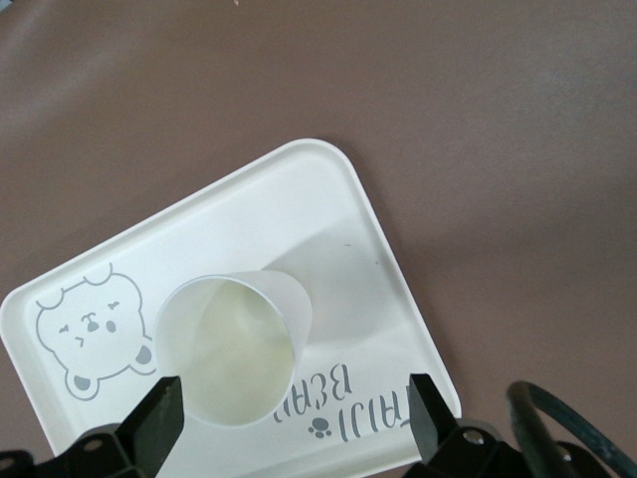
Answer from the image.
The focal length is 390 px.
lateral correction for the cup at <234, 344>	Left
the tray at <328, 199> lateral offset from jaws	Right 17 mm
end effector to the tray at <328, 199> axial	100 mm
the cup at <234, 344> depth along approach from the jaw tips	98 mm
the tray at <328, 199> vertical misalignment, end effector frame	Up 76 mm
